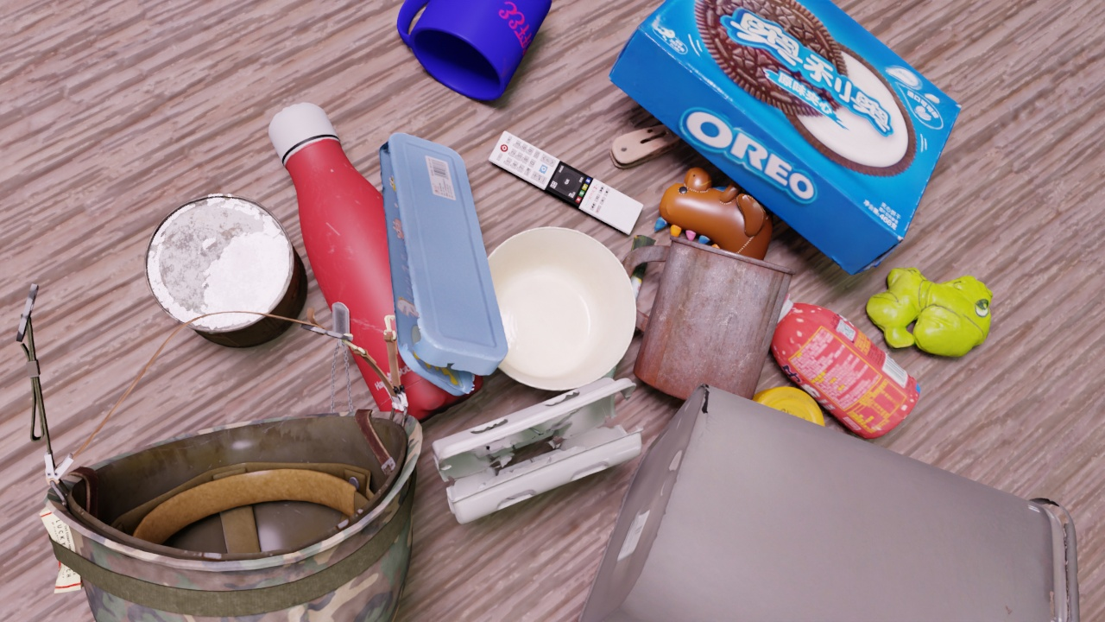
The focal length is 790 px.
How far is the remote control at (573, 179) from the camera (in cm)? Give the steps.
Opposite edges: (495, 145), (637, 221)
True span parallel to the image plane ≈ 12.6 cm
Span in pixels = √((637 - 495)² + (221 - 145)²) = 161 px
Depth = focal length × true span / span in pixels = 790 × 12.6 / 161 = 61.8 cm
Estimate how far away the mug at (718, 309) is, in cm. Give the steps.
Opposite edges: (627, 270), (791, 270)
True span parallel to the image plane ≈ 11.8 cm
Span in pixels = 791 - 627 = 164 px
Depth = focal length × true span / span in pixels = 790 × 11.8 / 164 = 56.8 cm
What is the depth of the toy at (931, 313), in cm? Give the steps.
Opposite edges: (866, 303), (991, 321)
True span parallel to the image plane ≈ 10.2 cm
Span in pixels = √((991 - 866)² + (321 - 303)²) = 126 px
Depth = focal length × true span / span in pixels = 790 × 10.2 / 126 = 64.0 cm
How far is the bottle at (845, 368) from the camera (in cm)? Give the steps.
Opposite edges: (782, 307), (907, 415)
True span parallel to the image plane ≈ 12.6 cm
Span in pixels = √((907 - 782)² + (415 - 307)²) = 165 px
Depth = focal length × true span / span in pixels = 790 × 12.6 / 165 = 60.3 cm
